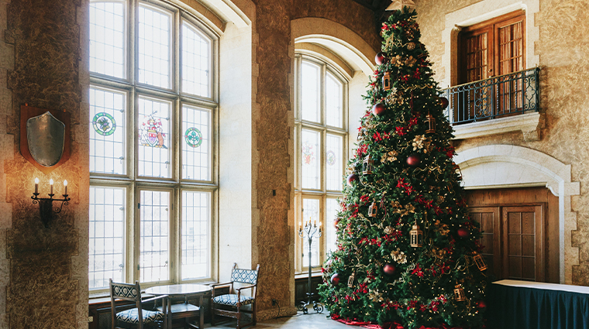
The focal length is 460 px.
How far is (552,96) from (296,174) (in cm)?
410

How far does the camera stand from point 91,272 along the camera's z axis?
5.46 meters

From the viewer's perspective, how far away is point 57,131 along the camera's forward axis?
4.50 metres

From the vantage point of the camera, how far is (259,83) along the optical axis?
6680mm

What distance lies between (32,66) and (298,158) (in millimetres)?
4570

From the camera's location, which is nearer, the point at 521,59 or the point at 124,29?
the point at 124,29

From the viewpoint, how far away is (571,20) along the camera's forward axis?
21.1 feet

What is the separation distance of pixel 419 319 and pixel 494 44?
4.60m

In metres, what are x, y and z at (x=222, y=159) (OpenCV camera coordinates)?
(-1.06, -0.08, 6.85)

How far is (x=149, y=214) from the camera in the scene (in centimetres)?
610

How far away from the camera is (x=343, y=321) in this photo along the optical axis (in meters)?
6.27

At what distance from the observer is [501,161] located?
7.13 metres

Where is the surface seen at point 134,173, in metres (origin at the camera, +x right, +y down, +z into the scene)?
(-2.03, 0.11, 5.88)

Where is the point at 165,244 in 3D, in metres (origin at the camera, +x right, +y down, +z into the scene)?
(-1.74, 1.07, 6.23)

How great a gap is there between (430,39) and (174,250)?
5.58 m

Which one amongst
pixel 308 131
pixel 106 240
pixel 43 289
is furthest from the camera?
pixel 308 131

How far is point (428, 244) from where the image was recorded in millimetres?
5695

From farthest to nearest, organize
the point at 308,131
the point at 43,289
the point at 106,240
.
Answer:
the point at 308,131, the point at 106,240, the point at 43,289

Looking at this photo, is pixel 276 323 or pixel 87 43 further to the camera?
pixel 276 323

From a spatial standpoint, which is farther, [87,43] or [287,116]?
[287,116]

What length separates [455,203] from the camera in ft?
19.4

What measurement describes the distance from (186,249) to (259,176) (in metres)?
1.43

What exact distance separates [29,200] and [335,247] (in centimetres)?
558
